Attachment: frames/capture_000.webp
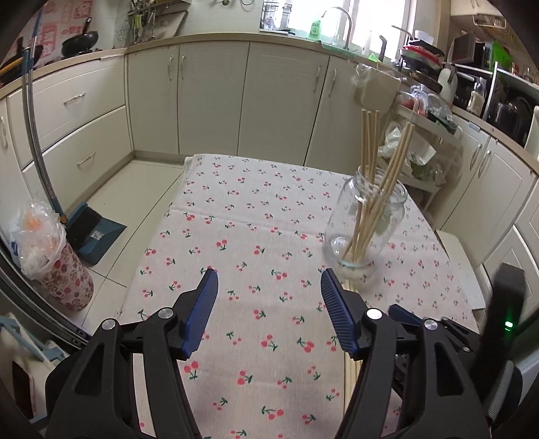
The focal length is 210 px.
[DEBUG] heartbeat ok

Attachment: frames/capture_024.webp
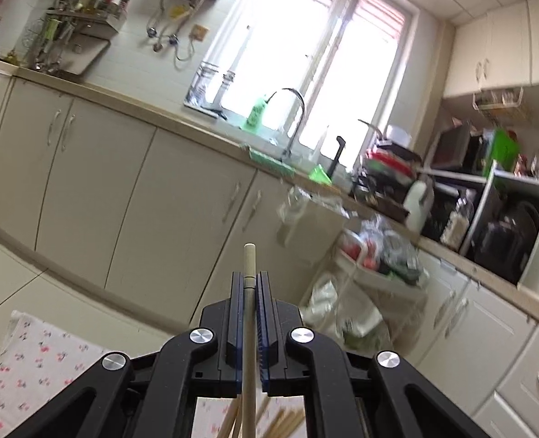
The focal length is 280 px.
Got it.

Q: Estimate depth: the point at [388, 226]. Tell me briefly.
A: Somewhere near 929 mm.
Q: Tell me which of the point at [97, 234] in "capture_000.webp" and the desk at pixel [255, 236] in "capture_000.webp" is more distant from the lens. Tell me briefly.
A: The point at [97, 234] in "capture_000.webp".
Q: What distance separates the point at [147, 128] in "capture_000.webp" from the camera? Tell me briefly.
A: Looks like 1036 mm.
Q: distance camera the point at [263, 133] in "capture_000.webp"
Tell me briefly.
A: Approximately 1015 mm.
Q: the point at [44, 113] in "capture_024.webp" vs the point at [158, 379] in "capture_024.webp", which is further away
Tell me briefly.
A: The point at [44, 113] in "capture_024.webp", by depth.
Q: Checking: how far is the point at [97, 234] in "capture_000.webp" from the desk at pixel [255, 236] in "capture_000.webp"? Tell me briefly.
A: 766 mm or so.
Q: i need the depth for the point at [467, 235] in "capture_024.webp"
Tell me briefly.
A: That's 981 mm.
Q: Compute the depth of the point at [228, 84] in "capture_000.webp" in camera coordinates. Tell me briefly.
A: The camera is 854 mm from the point at [228, 84] in "capture_000.webp".
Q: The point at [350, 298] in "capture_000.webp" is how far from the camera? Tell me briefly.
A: About 89 mm.
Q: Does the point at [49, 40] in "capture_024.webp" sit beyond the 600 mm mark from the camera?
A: yes
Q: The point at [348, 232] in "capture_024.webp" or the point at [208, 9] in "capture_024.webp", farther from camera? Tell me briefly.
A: The point at [208, 9] in "capture_024.webp" is more distant.
